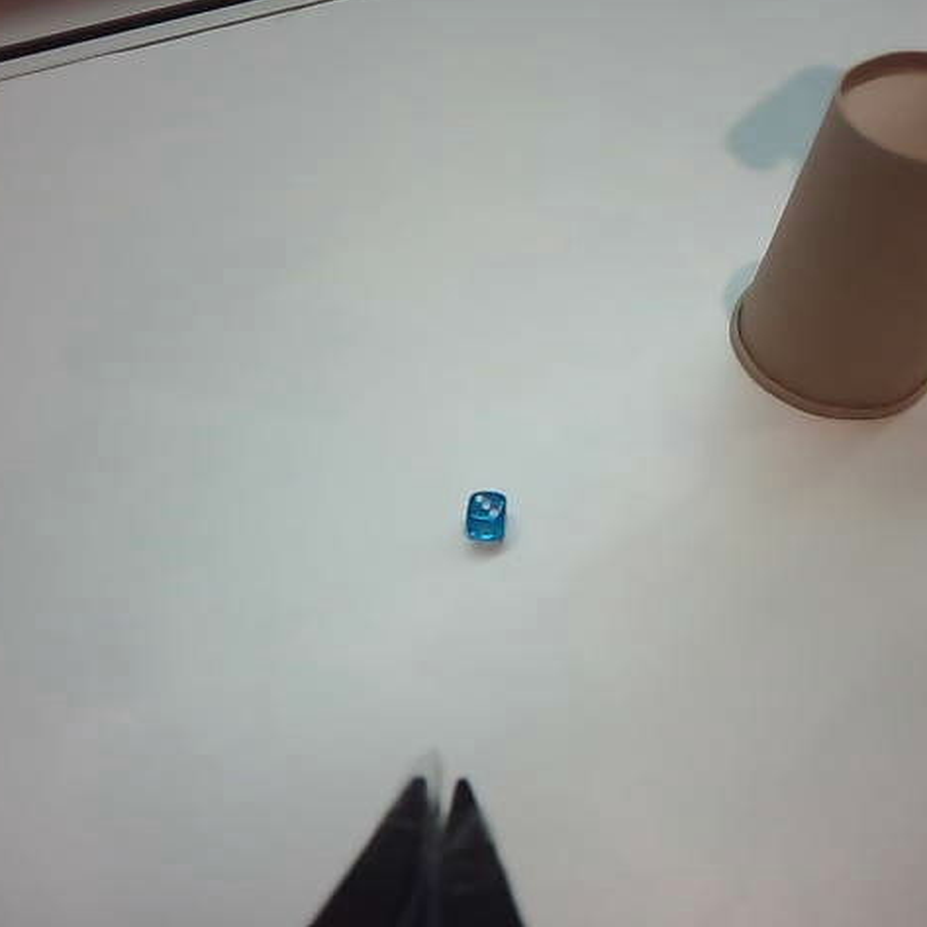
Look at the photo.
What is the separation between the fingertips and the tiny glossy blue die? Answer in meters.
around 0.170 m

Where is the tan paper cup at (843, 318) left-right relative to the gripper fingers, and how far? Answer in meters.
0.106 m to the right

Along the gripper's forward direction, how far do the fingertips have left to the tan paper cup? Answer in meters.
around 0.197 m

